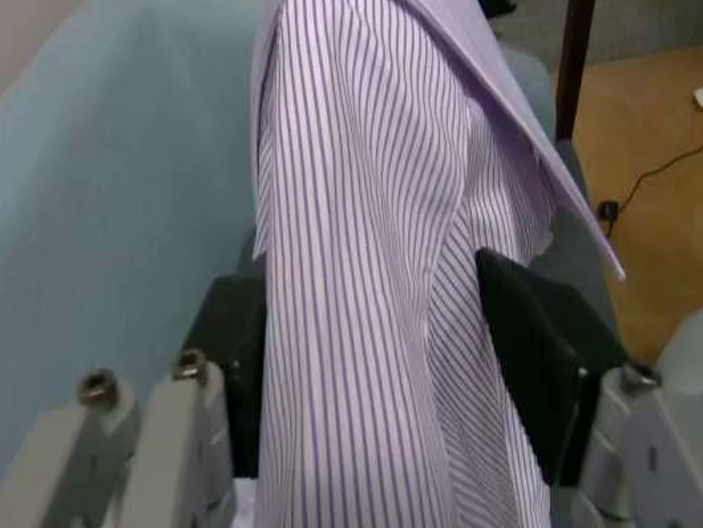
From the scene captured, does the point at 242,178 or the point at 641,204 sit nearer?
the point at 242,178

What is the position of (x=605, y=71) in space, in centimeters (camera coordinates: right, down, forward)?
(81.9, -46.6, 141.2)

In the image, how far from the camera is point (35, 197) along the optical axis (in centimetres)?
47.3

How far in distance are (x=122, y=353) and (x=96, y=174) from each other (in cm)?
17.4

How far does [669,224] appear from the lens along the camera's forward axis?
1083mm

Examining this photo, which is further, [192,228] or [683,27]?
[683,27]

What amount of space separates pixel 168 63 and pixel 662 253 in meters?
1.121

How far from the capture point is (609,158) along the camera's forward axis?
4.032 feet

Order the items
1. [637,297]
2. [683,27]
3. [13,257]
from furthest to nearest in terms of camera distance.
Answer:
[683,27], [637,297], [13,257]

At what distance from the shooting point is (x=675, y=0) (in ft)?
4.915

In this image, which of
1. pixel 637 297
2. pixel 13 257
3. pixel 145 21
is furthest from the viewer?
pixel 637 297

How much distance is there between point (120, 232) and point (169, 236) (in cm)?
8.9

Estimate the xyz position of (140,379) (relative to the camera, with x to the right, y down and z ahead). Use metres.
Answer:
(-0.285, 0.117, 0.572)

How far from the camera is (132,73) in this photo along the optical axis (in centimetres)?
61.2

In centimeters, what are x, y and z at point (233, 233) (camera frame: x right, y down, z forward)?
(-21.8, -4.2, 79.2)

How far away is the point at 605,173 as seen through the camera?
1208 millimetres

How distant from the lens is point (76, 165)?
51.9 cm

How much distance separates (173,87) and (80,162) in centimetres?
19.1

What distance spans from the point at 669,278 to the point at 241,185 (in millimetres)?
978

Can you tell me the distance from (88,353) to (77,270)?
0.075m

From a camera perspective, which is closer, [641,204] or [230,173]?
[230,173]

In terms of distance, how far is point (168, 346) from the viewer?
2.065 feet

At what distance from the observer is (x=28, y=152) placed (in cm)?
48.4
